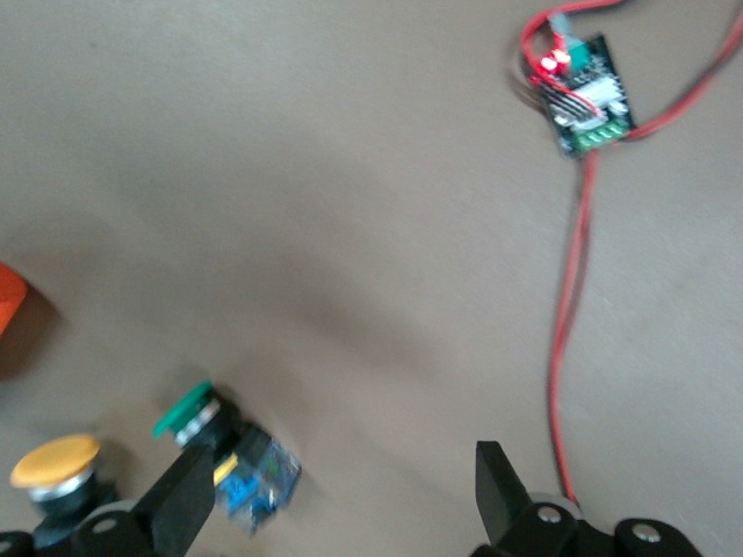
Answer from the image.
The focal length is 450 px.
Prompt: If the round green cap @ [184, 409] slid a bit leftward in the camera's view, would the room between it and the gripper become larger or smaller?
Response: larger

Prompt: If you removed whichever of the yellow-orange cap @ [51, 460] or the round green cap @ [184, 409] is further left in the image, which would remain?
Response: the round green cap

